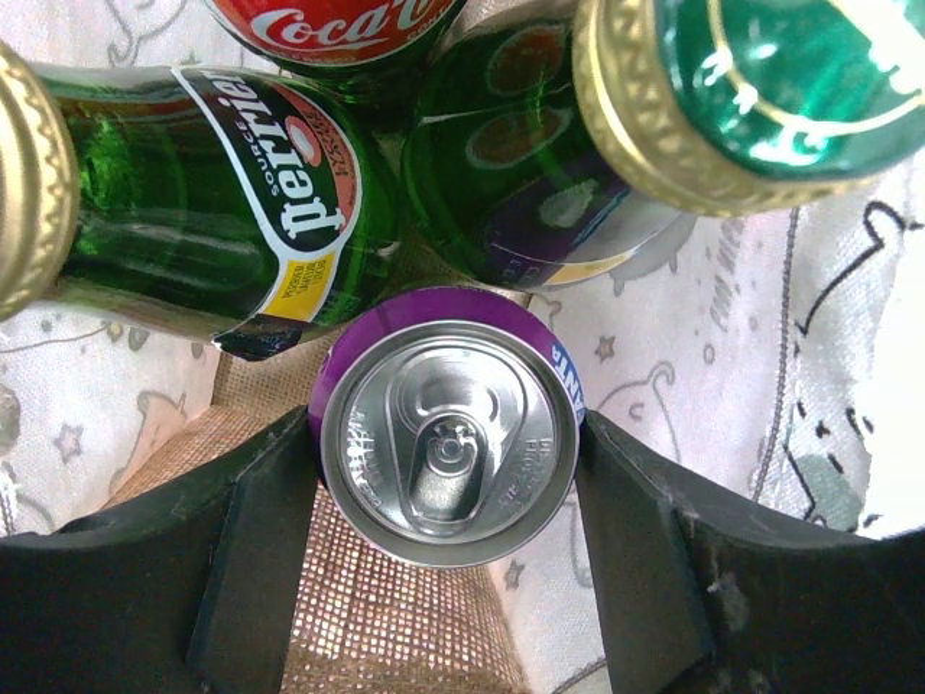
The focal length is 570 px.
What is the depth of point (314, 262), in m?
0.108
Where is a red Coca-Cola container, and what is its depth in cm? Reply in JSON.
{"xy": [364, 49], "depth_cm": 9.5}
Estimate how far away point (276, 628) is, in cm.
11.0
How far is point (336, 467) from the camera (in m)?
0.115
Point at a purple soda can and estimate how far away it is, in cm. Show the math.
Pixel: (448, 404)
Edges: (415, 291), (487, 561)
Size in pixels = sqrt((487 - 415)^2 + (561 - 291)^2) = 279 px
Real size: about 5.8 cm
Depth = focal length * real size / size in pixels = 570 * 5.8 / 279 = 11.8 cm
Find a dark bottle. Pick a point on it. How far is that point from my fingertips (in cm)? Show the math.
Where the fingertips would meet: at (446, 421), depth: about 14.9 cm
Dark bottle: at (229, 198), depth: about 8.8 cm
Forward = object depth - fingertip depth = 8.8 - 14.9 = -6.1 cm
Right of the fingertips: about -3.3 cm
Down from the fingertips: about -4.2 cm
Straight-line distance = sqrt(forward^2 + right^2 + down^2) = sqrt((-6.1)^2 + (-3.3)^2 + (-4.2)^2) = 8.1 cm
